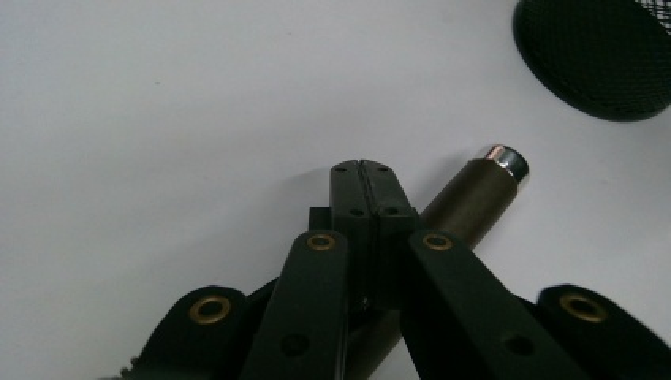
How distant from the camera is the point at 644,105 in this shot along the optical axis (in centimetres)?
14.8

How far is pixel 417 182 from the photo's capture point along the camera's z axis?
12.3 centimetres

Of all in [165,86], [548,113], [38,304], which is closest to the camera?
[38,304]

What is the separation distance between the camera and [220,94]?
12.3cm

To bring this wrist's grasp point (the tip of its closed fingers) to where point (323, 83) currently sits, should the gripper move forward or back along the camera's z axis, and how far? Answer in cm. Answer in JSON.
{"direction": "forward", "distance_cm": 2.1}

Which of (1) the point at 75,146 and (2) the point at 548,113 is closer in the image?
(1) the point at 75,146

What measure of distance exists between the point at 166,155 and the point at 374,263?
7.8 cm

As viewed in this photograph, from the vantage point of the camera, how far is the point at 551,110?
0.148m

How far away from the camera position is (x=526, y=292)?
11.5 cm

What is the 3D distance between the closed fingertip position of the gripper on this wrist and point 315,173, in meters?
0.020

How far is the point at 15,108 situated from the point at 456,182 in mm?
140

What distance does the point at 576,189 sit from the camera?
0.440 feet

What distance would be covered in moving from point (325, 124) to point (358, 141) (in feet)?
0.045

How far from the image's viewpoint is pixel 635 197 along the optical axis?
5.42 inches

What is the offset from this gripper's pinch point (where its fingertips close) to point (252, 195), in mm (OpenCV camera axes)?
(-37, 0, 0)

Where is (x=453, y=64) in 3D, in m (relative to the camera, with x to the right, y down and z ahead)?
(0.051, -0.055, 0.148)

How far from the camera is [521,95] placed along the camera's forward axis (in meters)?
0.147

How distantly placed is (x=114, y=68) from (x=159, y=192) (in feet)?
0.166

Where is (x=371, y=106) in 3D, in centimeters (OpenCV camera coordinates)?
(1.4, -3.2, 13.2)

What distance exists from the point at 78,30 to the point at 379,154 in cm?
11.7

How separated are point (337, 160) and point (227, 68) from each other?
0.054 m

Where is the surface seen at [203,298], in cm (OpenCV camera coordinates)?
(-2.2, 1.8, 5.8)

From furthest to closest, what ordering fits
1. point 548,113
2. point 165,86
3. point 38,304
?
point 548,113 → point 165,86 → point 38,304

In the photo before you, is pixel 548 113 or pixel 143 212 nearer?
pixel 143 212

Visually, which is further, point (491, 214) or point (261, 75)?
point (261, 75)

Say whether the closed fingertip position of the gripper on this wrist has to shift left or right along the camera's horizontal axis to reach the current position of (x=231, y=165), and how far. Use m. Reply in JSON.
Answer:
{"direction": "left", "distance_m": 0.044}

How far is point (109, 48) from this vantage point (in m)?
0.122
